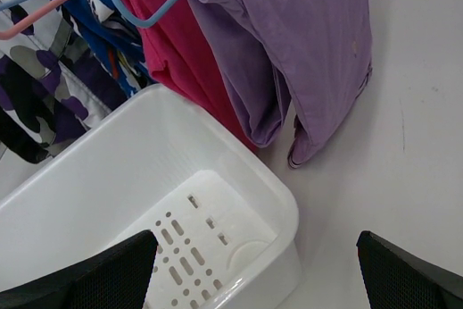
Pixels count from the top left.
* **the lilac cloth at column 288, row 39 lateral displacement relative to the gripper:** right 1 inch
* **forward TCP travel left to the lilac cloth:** 7 inches
